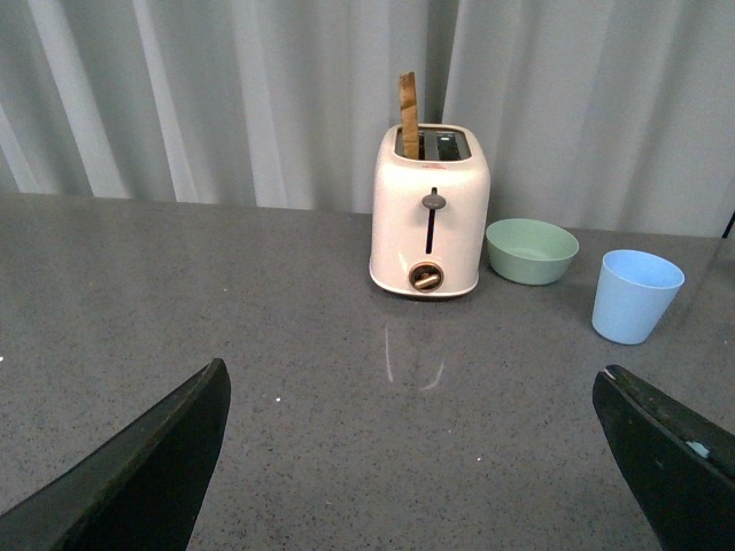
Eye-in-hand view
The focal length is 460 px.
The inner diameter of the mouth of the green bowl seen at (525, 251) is 12 centimeters.
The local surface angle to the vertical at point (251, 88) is 6°.
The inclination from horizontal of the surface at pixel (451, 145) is 7°.
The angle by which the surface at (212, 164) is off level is 85°.
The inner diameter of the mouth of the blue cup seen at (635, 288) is 7 centimeters.
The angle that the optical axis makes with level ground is 31°.
